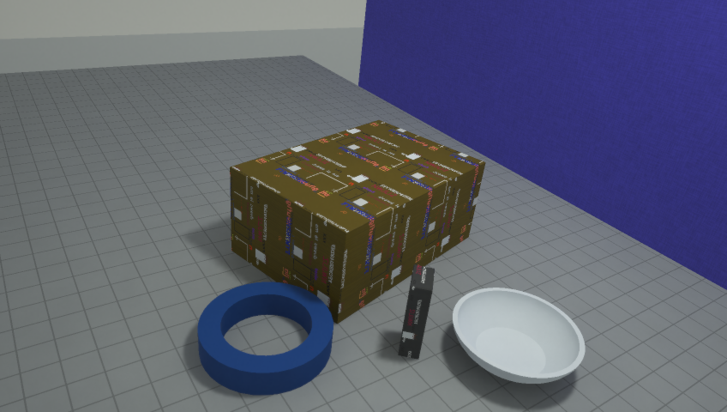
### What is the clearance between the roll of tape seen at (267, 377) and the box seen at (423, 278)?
approx. 5.8 centimeters

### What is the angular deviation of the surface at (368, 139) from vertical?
approx. 90 deg

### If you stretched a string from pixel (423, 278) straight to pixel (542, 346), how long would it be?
approx. 14.0 centimeters

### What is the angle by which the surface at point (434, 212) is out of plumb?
approx. 0 deg

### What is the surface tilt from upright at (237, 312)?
approx. 0 deg

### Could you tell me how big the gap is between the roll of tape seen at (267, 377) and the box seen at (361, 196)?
approx. 0.7 centimeters

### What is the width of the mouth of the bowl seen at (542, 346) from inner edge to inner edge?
approx. 10.4 centimeters

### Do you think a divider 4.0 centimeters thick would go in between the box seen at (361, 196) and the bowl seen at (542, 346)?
yes

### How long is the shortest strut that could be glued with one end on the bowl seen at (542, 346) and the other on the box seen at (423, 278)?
approx. 2.3 centimeters

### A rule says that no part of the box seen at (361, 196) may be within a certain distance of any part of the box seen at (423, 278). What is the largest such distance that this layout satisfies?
approx. 4.7 centimeters

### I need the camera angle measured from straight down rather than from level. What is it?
approx. 61 deg

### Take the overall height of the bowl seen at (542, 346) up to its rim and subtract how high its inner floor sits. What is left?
approx. 2.7 centimeters

